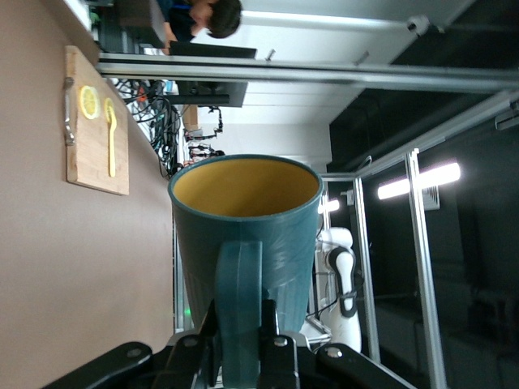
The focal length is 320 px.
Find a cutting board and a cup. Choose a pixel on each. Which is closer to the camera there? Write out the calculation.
Cutting board: at (87, 156), depth ≈ 57.4 cm
Cup: at (246, 208), depth ≈ 20.2 cm
Depths: 20.2 < 57.4
Closer to the camera: cup
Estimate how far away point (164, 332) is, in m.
1.452
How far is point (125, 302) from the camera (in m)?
0.846
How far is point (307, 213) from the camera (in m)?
0.146
